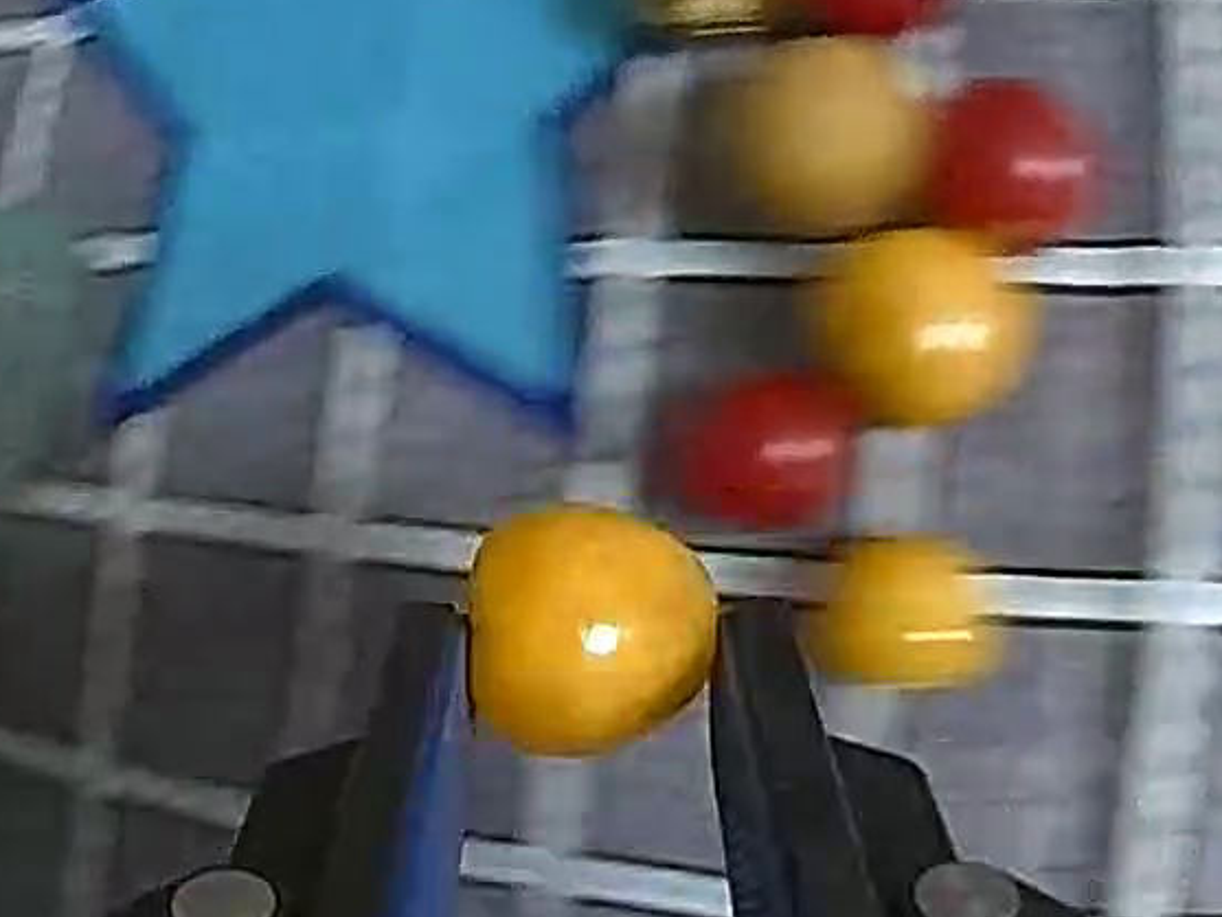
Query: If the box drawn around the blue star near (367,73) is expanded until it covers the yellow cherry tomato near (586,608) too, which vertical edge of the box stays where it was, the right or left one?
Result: left
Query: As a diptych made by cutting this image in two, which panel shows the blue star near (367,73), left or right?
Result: left
